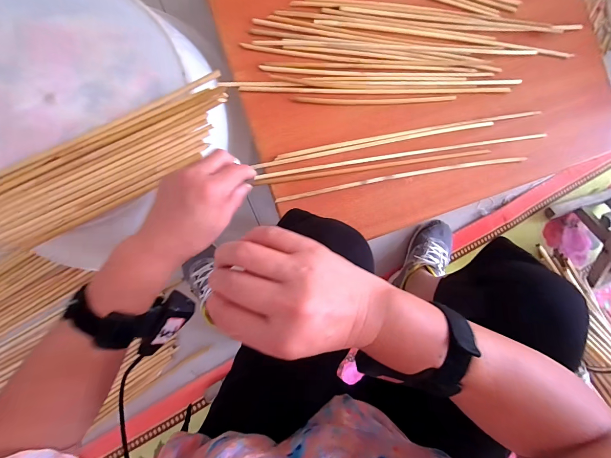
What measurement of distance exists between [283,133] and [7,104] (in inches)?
14.13

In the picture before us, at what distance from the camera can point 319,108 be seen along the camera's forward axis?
0.501 meters

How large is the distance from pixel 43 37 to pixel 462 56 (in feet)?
2.101

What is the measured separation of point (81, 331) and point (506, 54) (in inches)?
29.58

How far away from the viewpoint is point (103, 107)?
405 mm

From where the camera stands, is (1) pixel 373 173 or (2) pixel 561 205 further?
(2) pixel 561 205

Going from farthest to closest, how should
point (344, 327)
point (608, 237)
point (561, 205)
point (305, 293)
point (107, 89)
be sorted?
point (561, 205) > point (608, 237) > point (107, 89) > point (344, 327) > point (305, 293)

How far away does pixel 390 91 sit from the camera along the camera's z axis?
0.507 meters

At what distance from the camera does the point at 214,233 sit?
30.6 centimetres

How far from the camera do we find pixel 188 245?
29.2 cm

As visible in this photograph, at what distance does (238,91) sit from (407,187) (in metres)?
0.327

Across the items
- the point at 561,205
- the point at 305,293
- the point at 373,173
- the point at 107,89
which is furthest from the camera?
the point at 561,205

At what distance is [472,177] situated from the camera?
0.545 meters

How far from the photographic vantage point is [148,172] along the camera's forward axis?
0.393m

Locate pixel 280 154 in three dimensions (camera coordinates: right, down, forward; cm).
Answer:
(-4.0, -12.4, 49.7)

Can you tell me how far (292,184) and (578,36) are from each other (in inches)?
24.96

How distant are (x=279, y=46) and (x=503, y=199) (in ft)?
2.260

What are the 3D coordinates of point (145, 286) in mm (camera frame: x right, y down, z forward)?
(-149, 53, 289)

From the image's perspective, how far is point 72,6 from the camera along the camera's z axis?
39.1cm

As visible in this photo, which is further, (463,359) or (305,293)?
(463,359)

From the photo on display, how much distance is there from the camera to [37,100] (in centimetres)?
39.5

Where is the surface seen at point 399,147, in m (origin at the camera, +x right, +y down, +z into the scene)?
(0.167, -0.144, 0.518)

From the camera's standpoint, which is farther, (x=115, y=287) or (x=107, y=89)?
(x=107, y=89)
